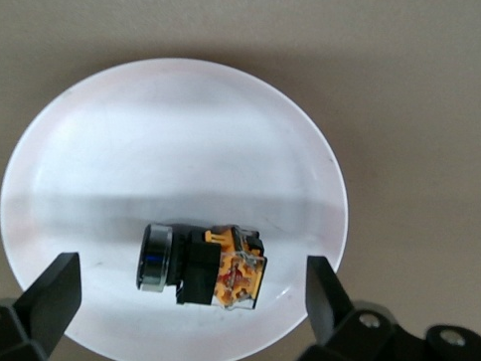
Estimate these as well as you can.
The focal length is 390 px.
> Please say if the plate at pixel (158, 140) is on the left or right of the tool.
In this image, the plate at pixel (158, 140) sits on the gripper's left.
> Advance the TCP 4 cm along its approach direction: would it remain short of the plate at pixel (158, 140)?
Yes.
